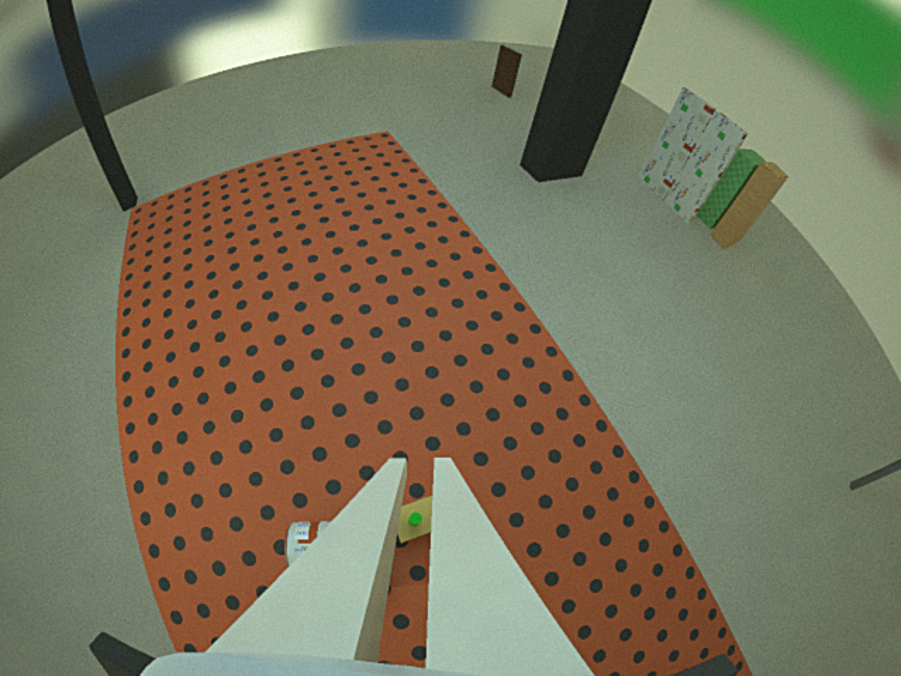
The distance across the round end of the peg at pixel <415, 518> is 1.3 cm.
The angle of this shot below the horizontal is 57°.
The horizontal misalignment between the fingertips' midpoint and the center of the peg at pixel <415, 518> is 1.0 cm.
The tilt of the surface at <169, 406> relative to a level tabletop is 0°.
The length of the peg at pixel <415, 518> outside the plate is 5.3 cm.
